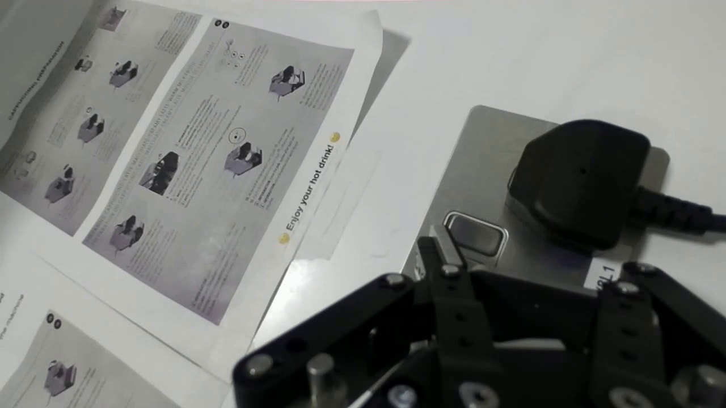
[request] How far is the surface at 610,365 from where the picture was taken?
[reply] Looks like 7.8 centimeters.
[request] Estimate the true distance between the surface at 384,179 and the surface at 452,160.
[reply] My estimate is 3.6 centimeters.
[request] I'd like the distance from the camera to the surface at 384,179.
[reply] 20.4 centimeters or so.
